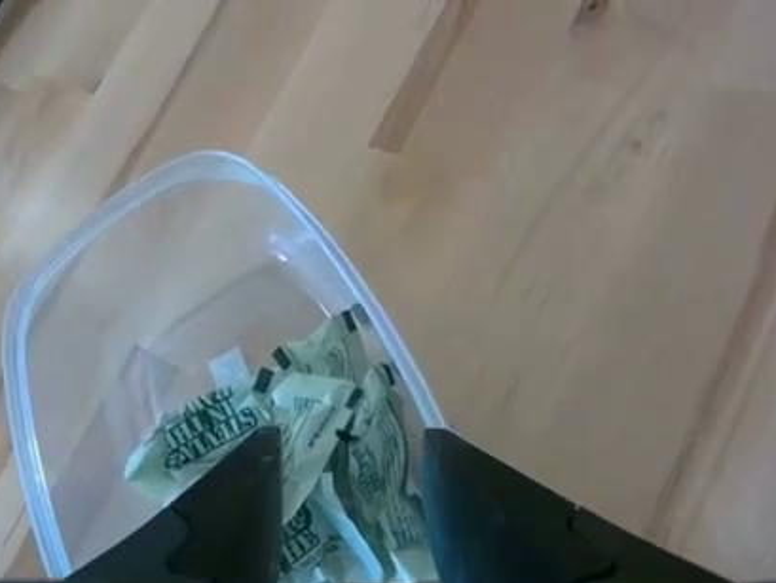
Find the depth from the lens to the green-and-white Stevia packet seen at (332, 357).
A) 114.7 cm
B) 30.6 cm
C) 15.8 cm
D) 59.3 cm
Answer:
C
